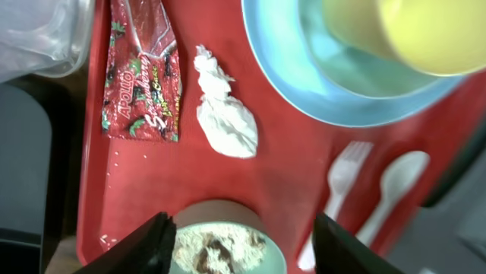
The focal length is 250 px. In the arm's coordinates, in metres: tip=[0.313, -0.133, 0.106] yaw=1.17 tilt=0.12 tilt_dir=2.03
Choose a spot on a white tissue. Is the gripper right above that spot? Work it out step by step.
White tissue: at (225, 118)
Spot straight below the gripper: (233, 142)
Offset right in the picture ≈ -0.005 m
Offset up in the picture ≈ 0.015 m
Picture right, in the arm's axes = (cos(yaw), sin(yaw)) = (cos(1.17), sin(1.17)) = (0.390, 0.921)
Picture up, in the arm's axes = (-sin(yaw), cos(yaw)) = (-0.921, 0.390)
Move = offset right * picture right + offset up * picture up = -0.005 * (0.390, 0.921) + 0.015 * (-0.921, 0.390) = (-0.016, 0.001) m
Target = tip + move = (0.313, -0.133) + (-0.016, 0.001) = (0.297, -0.132) m
Distance to move = sqrt((-0.016)^2 + 0.001^2) = 0.016 m
Lined up (within 0.02 m)? 0.016 < 0.02, so yes
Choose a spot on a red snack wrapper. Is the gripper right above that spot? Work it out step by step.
Red snack wrapper: at (142, 83)
Spot straight below the gripper: (233, 142)
Offset right in the picture ≈ -0.067 m
Offset up in the picture ≈ 0.037 m
Picture right, in the arm's axes = (cos(yaw), sin(yaw)) = (cos(1.17), sin(1.17)) = (0.390, 0.921)
Picture up, in the arm's axes = (-sin(yaw), cos(yaw)) = (-0.921, 0.390)
Move = offset right * picture right + offset up * picture up = -0.067 * (0.390, 0.921) + 0.037 * (-0.921, 0.390) = (-0.060, -0.047) m
Target = tip + move = (0.313, -0.133) + (-0.060, -0.047) = (0.253, -0.180) m
Distance to move = sqrt((-0.060)^2 + (-0.047)^2) = 0.076 m
Lined up (within 0.02 m)? 0.076 >= 0.02, so no
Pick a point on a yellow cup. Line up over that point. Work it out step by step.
Yellow cup: at (375, 23)
Spot straight below the gripper: (233, 142)
Offset right in the picture ≈ 0.056 m
Offset up in the picture ≈ 0.075 m
Picture right, in the arm's axes = (cos(yaw), sin(yaw)) = (cos(1.17), sin(1.17)) = (0.390, 0.921)
Picture up, in the arm's axes = (-sin(yaw), cos(yaw)) = (-0.921, 0.390)
Move = offset right * picture right + offset up * picture up = 0.056 * (0.390, 0.921) + 0.075 * (-0.921, 0.390) = (-0.047, 0.081) m
Target = tip + move = (0.313, -0.133) + (-0.047, 0.081) = (0.266, -0.052) m
Distance to move = sqrt((-0.047)^2 + 0.081^2) = 0.094 m
Lined up before moving (within 0.02 m)? 0.094 >= 0.02, so no
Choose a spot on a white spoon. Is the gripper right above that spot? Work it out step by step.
White spoon: at (402, 173)
Spot straight below the gripper: (233, 142)
Offset right in the picture ≈ 0.158 m
Offset up in the picture ≈ -0.044 m
Picture right, in the arm's axes = (cos(yaw), sin(yaw)) = (cos(1.17), sin(1.17)) = (0.390, 0.921)
Picture up, in the arm's axes = (-sin(yaw), cos(yaw)) = (-0.921, 0.390)
Move = offset right * picture right + offset up * picture up = 0.158 * (0.390, 0.921) + (-0.044) * (-0.921, 0.390) = (0.102, 0.128) m
Target = tip + move = (0.313, -0.133) + (0.102, 0.128) = (0.415, -0.005) m
Distance to move = sqrt(0.102^2 + 0.128^2) = 0.164 m
Lined up (within 0.02 m)? 0.164 >= 0.02, so no
